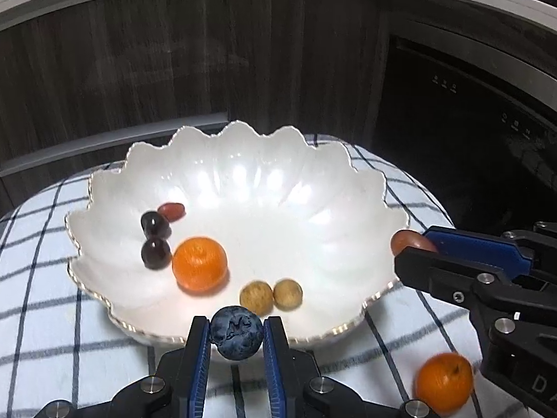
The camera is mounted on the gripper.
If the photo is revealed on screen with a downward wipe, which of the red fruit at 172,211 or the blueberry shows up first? The red fruit.
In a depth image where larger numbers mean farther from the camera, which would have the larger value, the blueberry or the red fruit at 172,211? The red fruit.
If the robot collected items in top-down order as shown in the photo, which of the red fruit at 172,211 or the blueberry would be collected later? The blueberry.
